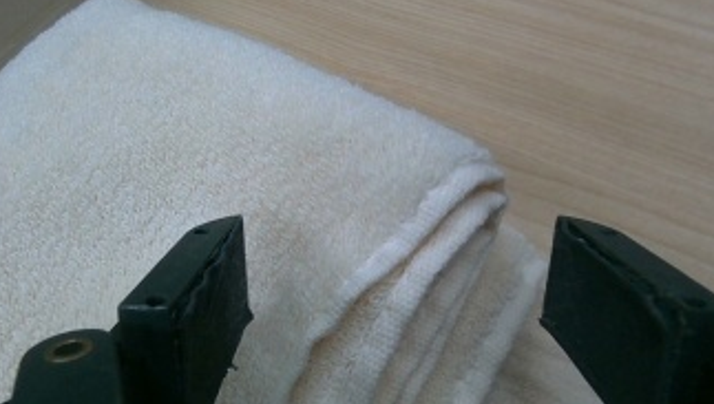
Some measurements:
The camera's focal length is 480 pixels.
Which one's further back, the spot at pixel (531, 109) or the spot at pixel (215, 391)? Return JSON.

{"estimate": "spot at pixel (531, 109)"}

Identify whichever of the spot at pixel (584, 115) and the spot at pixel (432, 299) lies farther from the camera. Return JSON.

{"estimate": "spot at pixel (584, 115)"}

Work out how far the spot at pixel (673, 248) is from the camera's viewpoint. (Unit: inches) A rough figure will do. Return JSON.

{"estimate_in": 5}

